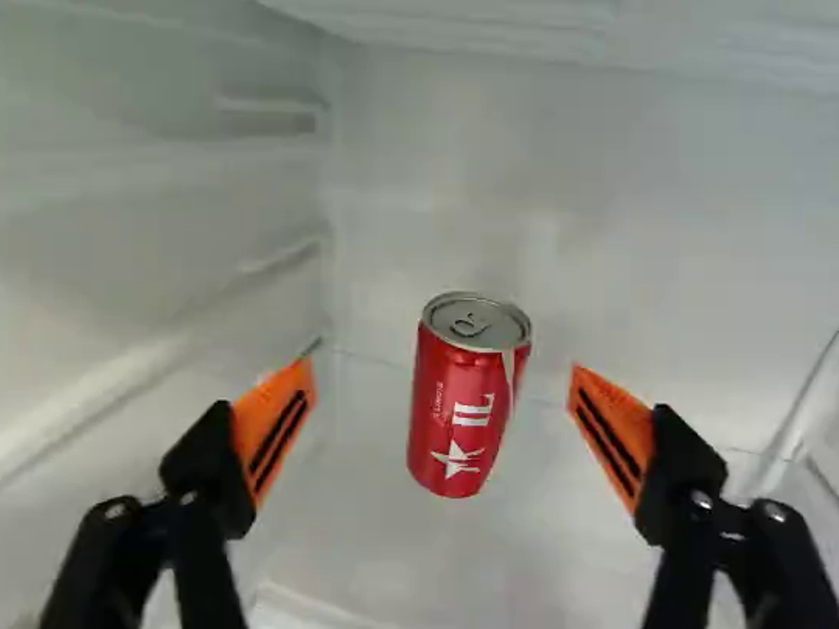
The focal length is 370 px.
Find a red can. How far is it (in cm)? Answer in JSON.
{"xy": [473, 339], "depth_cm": 16.9}
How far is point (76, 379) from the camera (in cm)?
14.0
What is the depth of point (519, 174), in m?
0.248
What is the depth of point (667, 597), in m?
0.085
